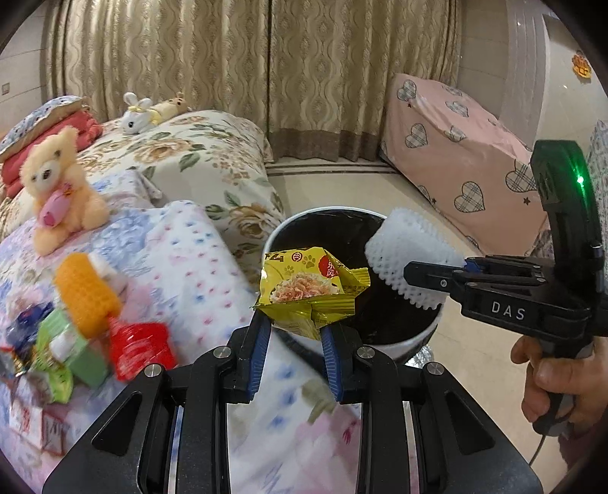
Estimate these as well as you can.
Q: I want to know how far the flowered bedspread at 212,258 is from the crumpled yellow snack wrapper at 309,287.
A: 8.0 in.
Q: Give me the depth of the flowered bedspread at 212,258.
A: 10.7 in.
Q: Quick one: depth of the pink heart-print cover at 463,167?
A: 40.2 in.
Q: Compute the depth of the crumpled yellow snack wrapper at 309,287 in camera coordinates.
A: 3.8 in.
